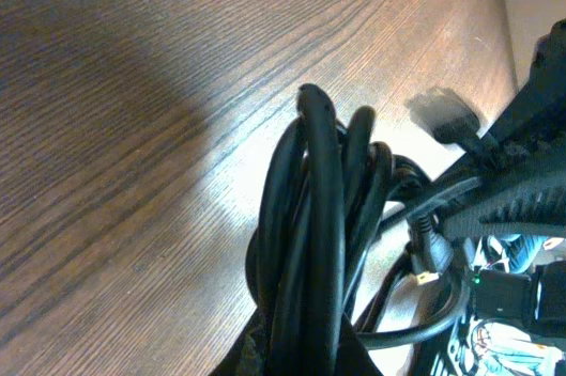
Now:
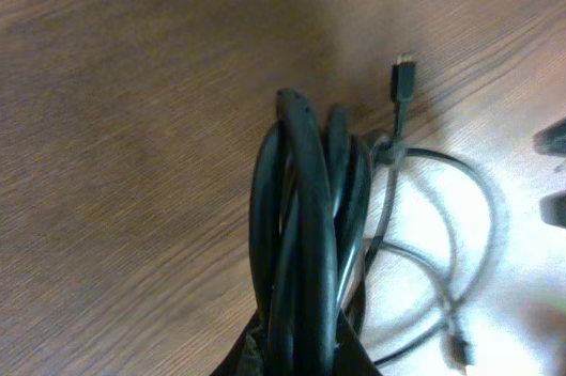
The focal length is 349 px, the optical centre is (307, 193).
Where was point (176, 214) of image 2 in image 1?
out of view
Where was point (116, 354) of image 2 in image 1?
out of view
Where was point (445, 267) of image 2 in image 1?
hidden
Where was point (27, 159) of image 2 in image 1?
out of view
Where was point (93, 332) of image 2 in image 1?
out of view
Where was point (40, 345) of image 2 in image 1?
out of view
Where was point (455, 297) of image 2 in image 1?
hidden
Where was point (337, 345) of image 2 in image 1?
on the gripper
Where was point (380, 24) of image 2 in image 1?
out of view
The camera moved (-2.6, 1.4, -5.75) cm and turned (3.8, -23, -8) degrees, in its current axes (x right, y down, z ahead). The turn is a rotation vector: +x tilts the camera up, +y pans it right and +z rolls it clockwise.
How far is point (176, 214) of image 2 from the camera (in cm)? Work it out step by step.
Match in image 1: out of view, so can't triangulate
Depth by eye: about 19.6 cm
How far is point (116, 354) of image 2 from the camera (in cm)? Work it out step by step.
Match in image 1: out of view, so can't triangulate
Depth by eye: about 18.4 cm
